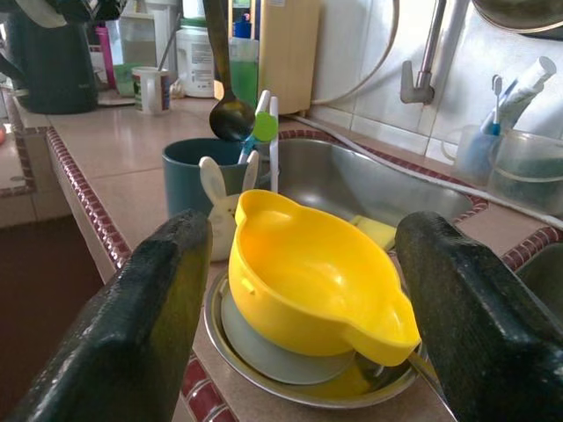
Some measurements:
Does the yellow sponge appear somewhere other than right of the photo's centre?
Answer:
no
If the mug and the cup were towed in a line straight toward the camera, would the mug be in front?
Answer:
yes
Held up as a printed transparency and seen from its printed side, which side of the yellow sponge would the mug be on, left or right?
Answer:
left
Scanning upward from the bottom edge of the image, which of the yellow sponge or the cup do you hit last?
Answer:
the cup
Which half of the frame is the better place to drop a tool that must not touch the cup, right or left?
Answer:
right
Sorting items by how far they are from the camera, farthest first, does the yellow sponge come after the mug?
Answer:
no
